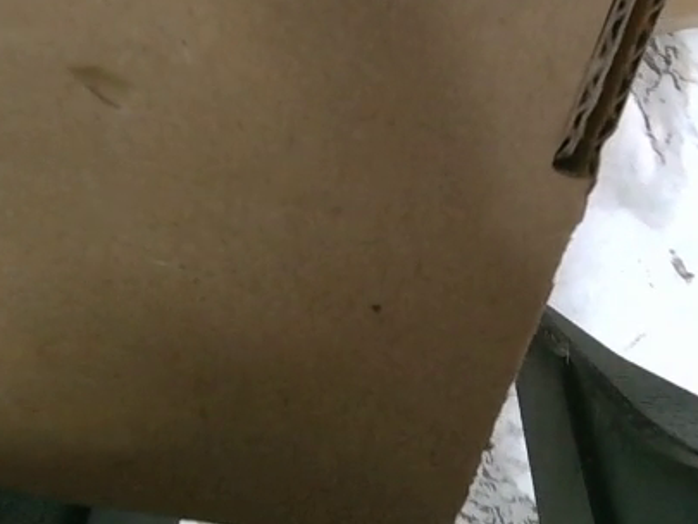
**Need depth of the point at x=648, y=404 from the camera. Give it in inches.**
That's 3.4 inches.

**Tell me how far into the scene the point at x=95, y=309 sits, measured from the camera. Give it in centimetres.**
About 5.9 centimetres from the camera.

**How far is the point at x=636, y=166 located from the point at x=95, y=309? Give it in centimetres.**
Best guess: 13.4 centimetres.

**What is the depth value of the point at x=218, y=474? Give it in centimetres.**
6.7 centimetres or so.

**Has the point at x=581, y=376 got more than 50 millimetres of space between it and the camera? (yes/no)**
Yes.

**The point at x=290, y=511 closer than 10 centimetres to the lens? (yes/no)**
Yes.

